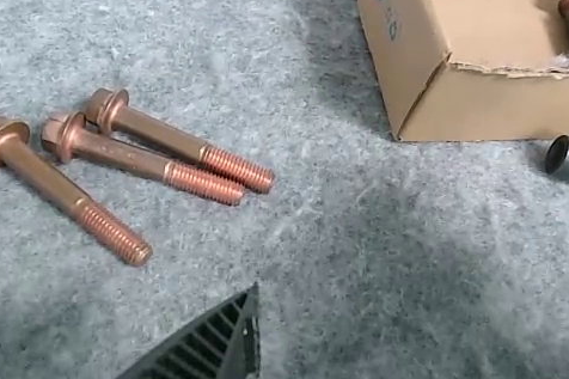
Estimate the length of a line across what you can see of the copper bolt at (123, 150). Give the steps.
Real size ≈ 6.0 cm
Edges: (43, 130), (208, 172)
Apparent size = √((208 − 43)² + (172 − 130)²) = 170 px
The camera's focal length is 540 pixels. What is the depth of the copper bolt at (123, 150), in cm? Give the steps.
Distance from the camera = focal length × real size / apparent size = 540 × 6.0 / 170 = 19.1 cm
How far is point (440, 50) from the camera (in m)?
0.189
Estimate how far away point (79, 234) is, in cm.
19.3
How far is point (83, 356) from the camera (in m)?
0.174
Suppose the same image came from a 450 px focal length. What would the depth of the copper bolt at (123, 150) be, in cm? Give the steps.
Distance from the camera = focal length × real size / apparent size = 450 × 6.0 / 170 = 15.9 cm
